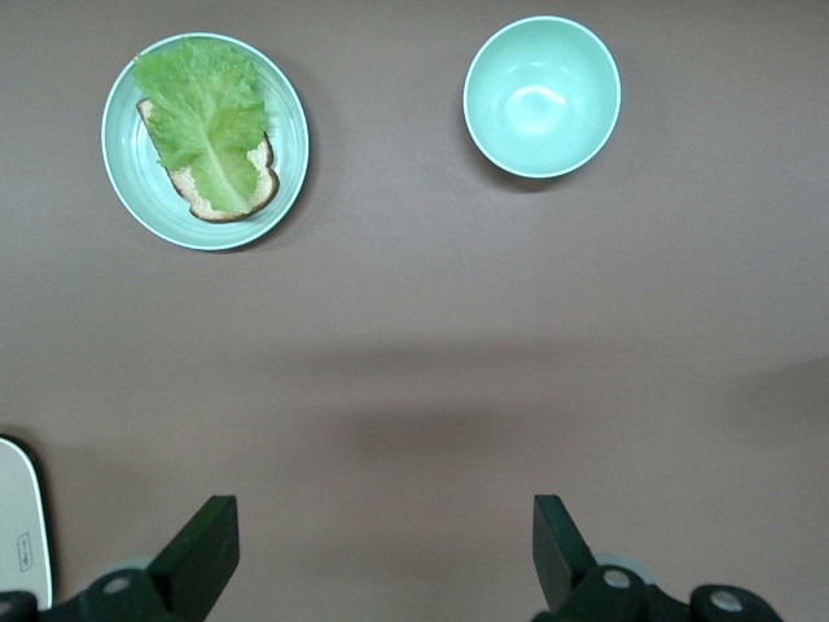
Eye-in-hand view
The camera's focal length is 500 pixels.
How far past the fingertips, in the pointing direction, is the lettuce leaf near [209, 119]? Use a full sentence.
Moving straight along its axis, the tool tip reaches the level of the lettuce leaf near [209, 119] after 31.4 cm.
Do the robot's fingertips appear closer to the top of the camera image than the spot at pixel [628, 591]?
Yes.
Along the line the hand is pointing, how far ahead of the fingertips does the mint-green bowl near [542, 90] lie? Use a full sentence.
For the fingertips to be even with the mint-green bowl near [542, 90], the arm must advance 32.5 cm.
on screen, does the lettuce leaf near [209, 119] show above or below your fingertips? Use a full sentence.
In the picture, the lettuce leaf near [209, 119] is above the fingertips.
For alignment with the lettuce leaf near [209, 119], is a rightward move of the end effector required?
no
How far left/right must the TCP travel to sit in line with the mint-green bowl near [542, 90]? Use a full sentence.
I need to move sideways to line up with the mint-green bowl near [542, 90], and the move is 12.5 cm to the right.
